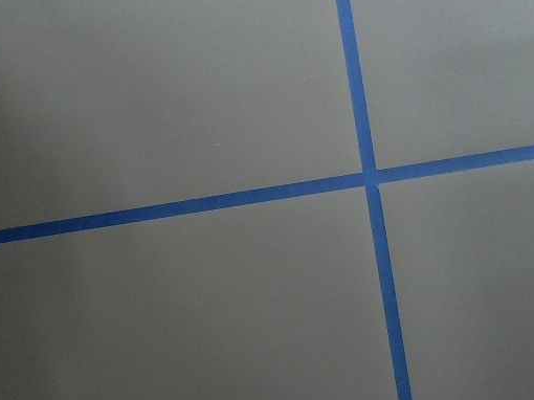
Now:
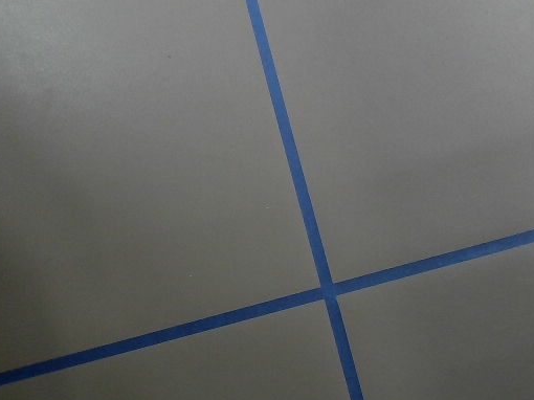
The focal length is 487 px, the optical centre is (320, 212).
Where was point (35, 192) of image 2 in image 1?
[44, 31]
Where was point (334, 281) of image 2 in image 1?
[378, 167]
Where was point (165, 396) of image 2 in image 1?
[181, 272]
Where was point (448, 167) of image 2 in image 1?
[524, 50]
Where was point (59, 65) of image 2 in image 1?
out of view
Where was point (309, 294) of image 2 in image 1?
[348, 179]
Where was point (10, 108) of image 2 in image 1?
out of view
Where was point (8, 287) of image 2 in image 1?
[11, 137]
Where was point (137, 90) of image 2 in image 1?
out of view
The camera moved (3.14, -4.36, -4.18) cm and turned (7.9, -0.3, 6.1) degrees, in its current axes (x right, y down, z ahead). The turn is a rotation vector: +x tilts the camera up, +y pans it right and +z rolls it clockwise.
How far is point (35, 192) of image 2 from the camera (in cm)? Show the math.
Same point in image 1: (44, 31)
Lens distortion: small
Without the rotation = (44, 31) rotated by (-7.9, 0.3, -6.1) degrees = (44, 133)
Shift in y = 133 - 192 = -59 px
Pixels from centre = 133 - 212 = -79 px
Depth = (focal length * move down - pixels from centre * move ahead) / shift = (487 * (-4.36) - (-79) * (-4.18)) / (-59) = (-2123.32 - 330.22) / (-59) = -2453.54 / (-59) = 41.6 cm
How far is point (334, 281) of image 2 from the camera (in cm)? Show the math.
Same point in image 1: (378, 167)
Lens distortion: small
Without the rotation = (378, 167) rotated by (-7.9, 0.3, -6.1) degrees = (379, 228)
Shift in y = 228 - 281 = -53 px
Pixels from centre = 228 - 212 = 16 px
Depth = (focal length * move down - pixels from centre * move ahead) / shift = (487 * (-4.36) - 16 * (-4.18)) / (-53) = (-2123.32 - (-66.88)) / (-53) = -2056.44 / (-53) = 38.8 cm
